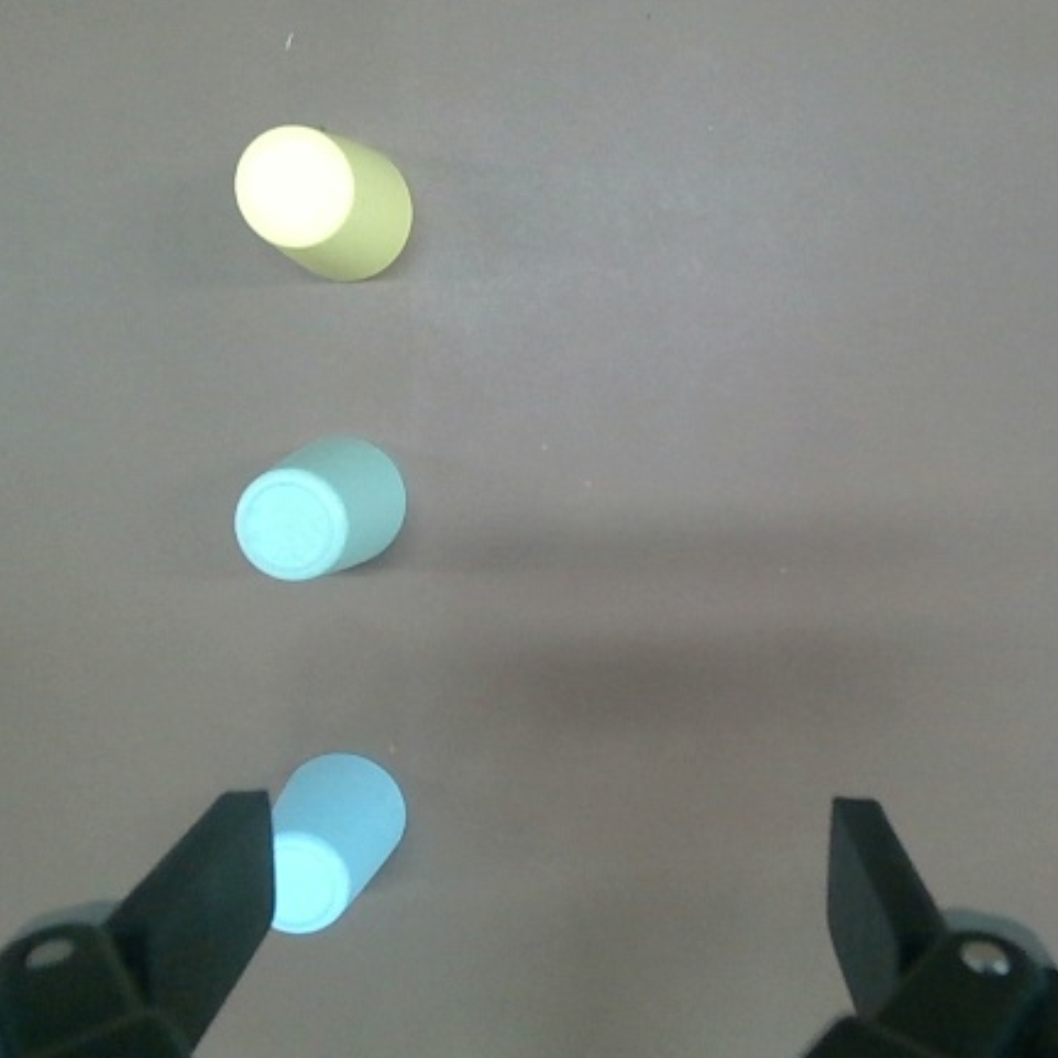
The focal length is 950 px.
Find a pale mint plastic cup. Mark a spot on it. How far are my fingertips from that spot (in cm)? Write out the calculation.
Where the fingertips would meet: at (562, 819), depth ≈ 16.4 cm
Pale mint plastic cup: at (321, 514), depth ≈ 46.1 cm
Ahead = object depth − fingertip depth = 46.1 − 16.4 = 29.7 cm
Right of the fingertips ≈ -13.7 cm
Down from the fingertips ≈ -4.1 cm
Straight-line distance = √(ahead² + right² + down²) = √(29.7² + (-13.7)² + (-4.1)²) = 33.0 cm
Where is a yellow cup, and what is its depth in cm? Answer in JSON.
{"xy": [321, 196], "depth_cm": 44.3}
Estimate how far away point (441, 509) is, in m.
0.546
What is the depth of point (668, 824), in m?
0.568
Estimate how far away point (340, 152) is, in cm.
44.3
